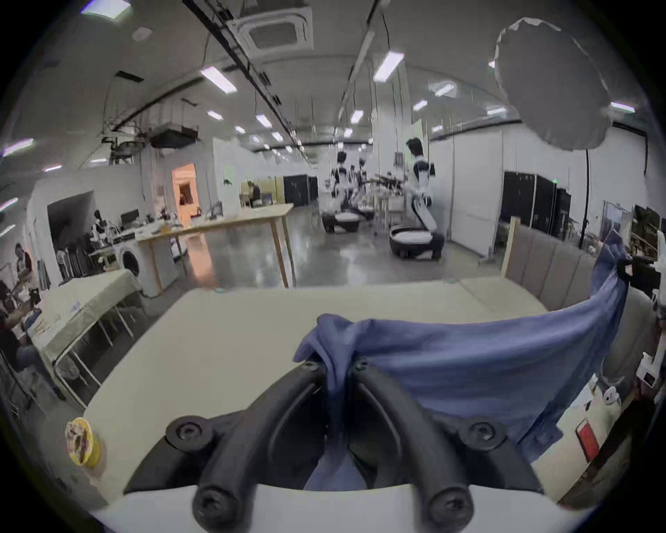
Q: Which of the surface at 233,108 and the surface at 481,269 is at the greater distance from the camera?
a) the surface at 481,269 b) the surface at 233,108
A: b
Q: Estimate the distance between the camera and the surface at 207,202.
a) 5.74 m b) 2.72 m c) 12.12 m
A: a
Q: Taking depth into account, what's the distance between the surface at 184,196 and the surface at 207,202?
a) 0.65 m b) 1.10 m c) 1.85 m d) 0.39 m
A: b
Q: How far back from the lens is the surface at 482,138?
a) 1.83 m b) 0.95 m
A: a
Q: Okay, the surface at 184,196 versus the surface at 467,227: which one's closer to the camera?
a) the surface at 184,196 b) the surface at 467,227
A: b
